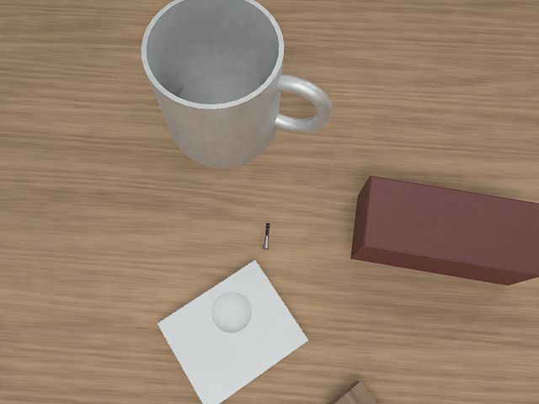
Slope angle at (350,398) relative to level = 1°
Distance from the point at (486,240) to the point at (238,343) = 17 cm
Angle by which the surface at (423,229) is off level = 0°
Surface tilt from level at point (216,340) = 0°
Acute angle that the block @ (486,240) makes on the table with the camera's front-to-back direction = 83°
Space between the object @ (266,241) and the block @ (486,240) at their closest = 6 cm
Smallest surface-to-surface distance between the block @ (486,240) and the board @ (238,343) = 6 cm
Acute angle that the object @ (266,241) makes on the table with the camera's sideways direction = 85°
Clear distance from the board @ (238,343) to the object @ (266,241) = 1 cm
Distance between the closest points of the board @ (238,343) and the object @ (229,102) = 7 cm
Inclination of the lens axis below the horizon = 71°
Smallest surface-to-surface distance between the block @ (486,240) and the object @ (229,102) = 5 cm
